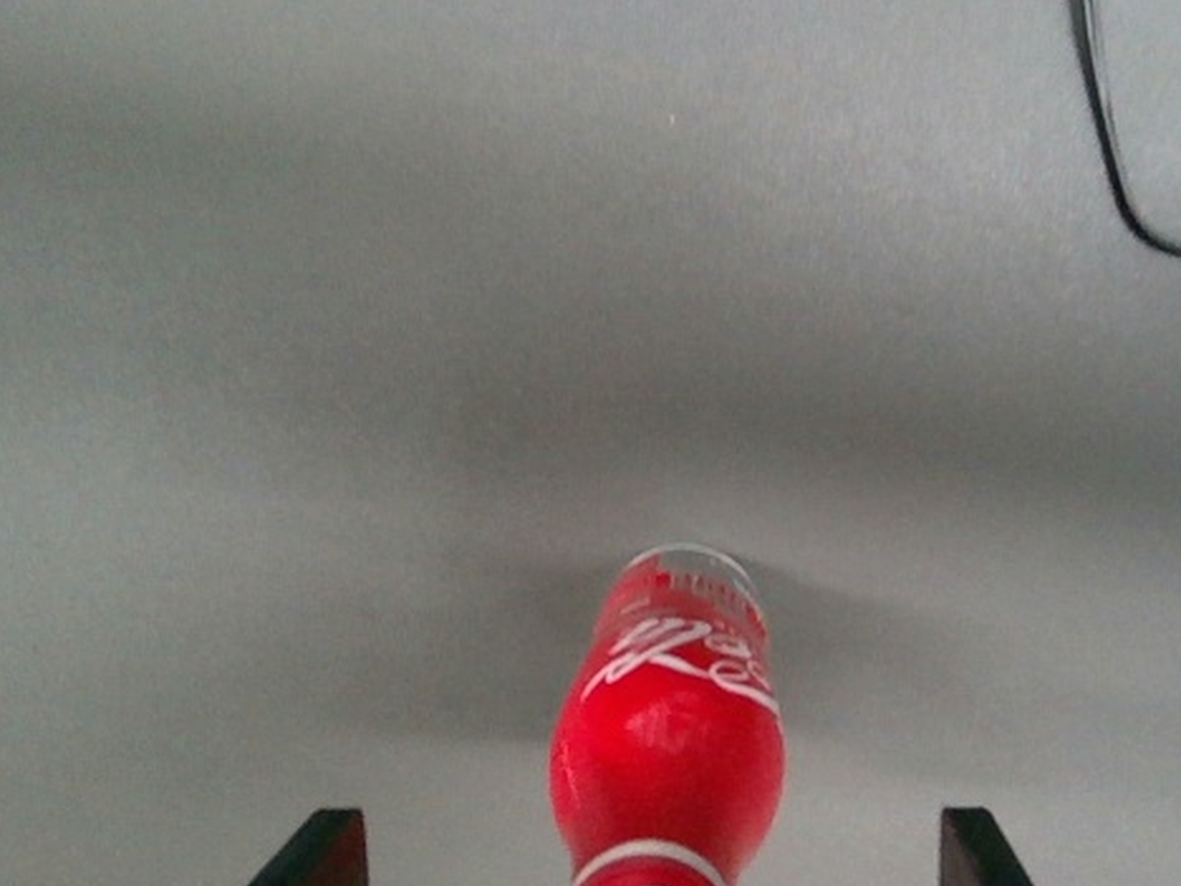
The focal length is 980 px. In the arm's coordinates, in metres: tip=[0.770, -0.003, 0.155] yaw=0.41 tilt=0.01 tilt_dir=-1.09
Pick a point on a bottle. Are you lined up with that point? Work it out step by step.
Bottle: at (667, 743)
Spot straight below the gripper: (642, 827)
Error right in the image: about 0.003 m
Error up in the image: about 0.001 m
Image right, in the arm's axes = (cos(yaw), sin(yaw)) = (cos(0.41), sin(0.41)) = (0.917, 0.399)
Image up, in the arm's axes = (-sin(yaw), cos(yaw)) = (-0.399, 0.917)
Move = error right * image right + error up * image up = 0.003 * (0.917, 0.399) + 0.001 * (-0.399, 0.917) = (0.002, 0.002) m
Target = tip + move = (0.770, -0.003) + (0.002, 0.002) = (0.772, -0.001) m
Distance to move = sqrt(0.002^2 + 0.002^2) = 0.003 m
Lined up (within 0.02 m)? 0.003 < 0.02, so yes
